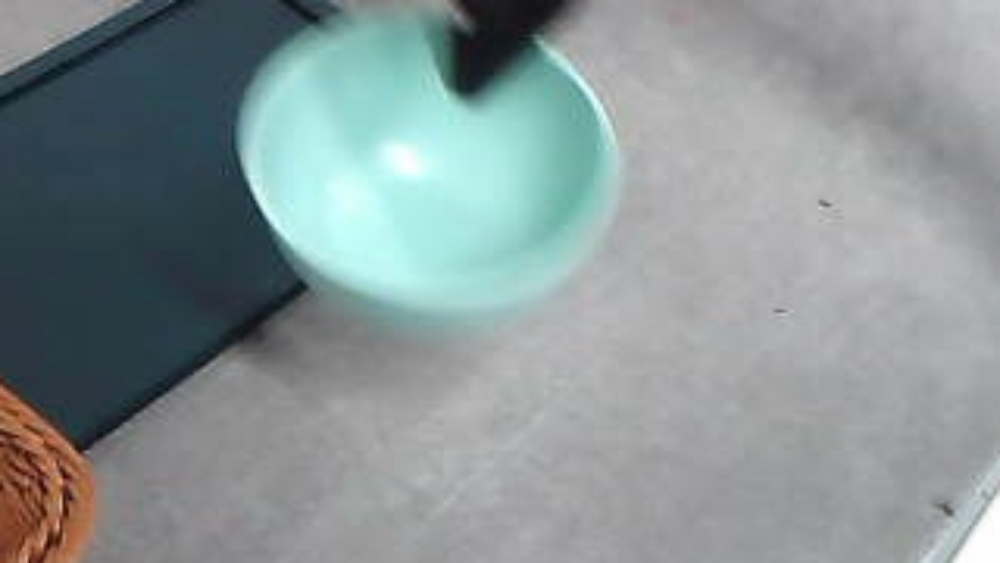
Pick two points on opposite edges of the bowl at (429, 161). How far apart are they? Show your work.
Actual size ~ 13.6 cm
Edges: (238, 113), (607, 221)
Size in the image = sqrt((607 - 238)**2 + (221 - 113)**2) = 384 px
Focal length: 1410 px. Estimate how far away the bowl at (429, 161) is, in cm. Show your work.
Depth = focal length * actual size / size in the image = 1410 * 13.6 / 384 = 49.9 cm
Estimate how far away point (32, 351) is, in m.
0.523
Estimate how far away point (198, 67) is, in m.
0.632
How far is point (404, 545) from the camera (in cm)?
50.3
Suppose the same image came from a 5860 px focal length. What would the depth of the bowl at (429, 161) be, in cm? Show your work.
Depth = focal length * actual size / size in the image = 5860 * 13.6 / 384 = 207.5 cm
